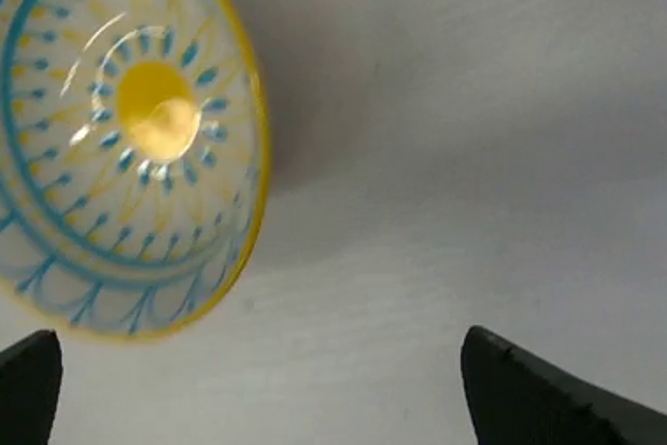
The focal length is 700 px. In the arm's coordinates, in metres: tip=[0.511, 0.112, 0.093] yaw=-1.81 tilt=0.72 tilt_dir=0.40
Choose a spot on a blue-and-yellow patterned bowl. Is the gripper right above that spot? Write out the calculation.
Blue-and-yellow patterned bowl: pixel (94, 105)
Going straight down, the gripper lands at: (376, 237)
Offset right in the image: about -0.094 m
Offset up in the image: about 0.037 m
Image right, in the arm's axes = (cos(yaw), sin(yaw)) = (cos(-1.81), sin(-1.81)) = (-0.237, -0.972)
Image up, in the arm's axes = (-sin(yaw), cos(yaw)) = (0.972, -0.237)
Move = offset right * image right + offset up * image up = -0.094 * (-0.237, -0.972) + 0.037 * (0.972, -0.237) = (0.058, 0.083) m
Goal = tip + move = (0.511, 0.112) + (0.058, 0.083) = (0.569, 0.195) m
Distance to move = sqrt(0.058^2 + 0.083^2) = 0.101 m
Lined up (within 0.02 m)? 0.101 >= 0.02, so no
